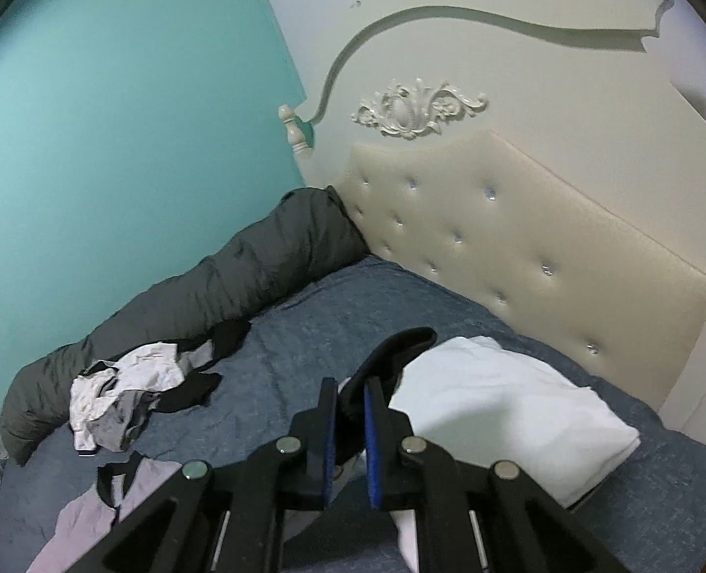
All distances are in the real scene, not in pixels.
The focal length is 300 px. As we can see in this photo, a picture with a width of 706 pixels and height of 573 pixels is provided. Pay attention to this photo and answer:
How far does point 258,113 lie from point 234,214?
0.412 m

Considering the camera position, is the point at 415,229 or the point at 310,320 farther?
the point at 310,320

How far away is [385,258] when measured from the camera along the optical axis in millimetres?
829

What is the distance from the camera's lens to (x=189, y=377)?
695 millimetres

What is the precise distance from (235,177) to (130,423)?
2.967 ft

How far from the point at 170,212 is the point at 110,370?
0.614 metres

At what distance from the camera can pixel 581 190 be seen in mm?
262

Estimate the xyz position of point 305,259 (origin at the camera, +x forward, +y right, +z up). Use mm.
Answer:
(829, -131, 77)

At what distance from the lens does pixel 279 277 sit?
822mm

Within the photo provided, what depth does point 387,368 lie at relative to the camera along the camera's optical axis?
126 millimetres

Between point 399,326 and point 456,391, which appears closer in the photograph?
point 456,391

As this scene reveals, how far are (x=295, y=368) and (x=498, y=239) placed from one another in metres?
0.465

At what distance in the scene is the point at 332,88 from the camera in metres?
0.632

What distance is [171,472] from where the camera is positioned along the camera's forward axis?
1.392ft

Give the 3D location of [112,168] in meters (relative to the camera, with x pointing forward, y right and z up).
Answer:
(0.808, -0.899, 0.470)

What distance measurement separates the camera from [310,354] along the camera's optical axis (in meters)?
0.634

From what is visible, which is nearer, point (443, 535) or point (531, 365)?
point (443, 535)

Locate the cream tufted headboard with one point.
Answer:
(521,248)
